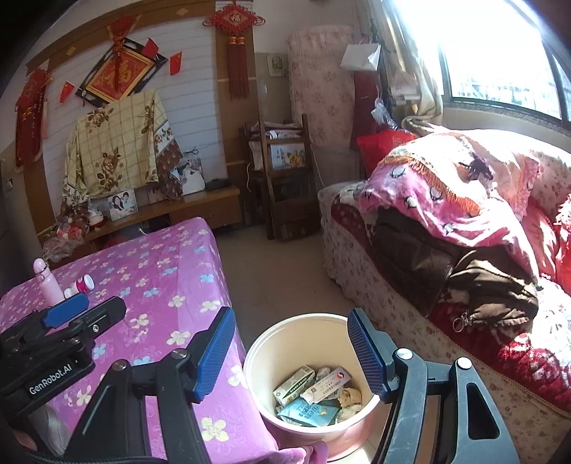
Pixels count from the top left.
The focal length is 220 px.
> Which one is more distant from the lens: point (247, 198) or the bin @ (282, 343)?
Point (247, 198), I'd say.
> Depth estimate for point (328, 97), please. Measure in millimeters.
About 1350 mm from the camera.
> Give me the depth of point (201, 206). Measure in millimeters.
It's 1480 mm away.
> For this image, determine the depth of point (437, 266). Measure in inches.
Looks like 17.9 in.
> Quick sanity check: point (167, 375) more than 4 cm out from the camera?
yes
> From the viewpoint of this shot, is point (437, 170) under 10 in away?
no
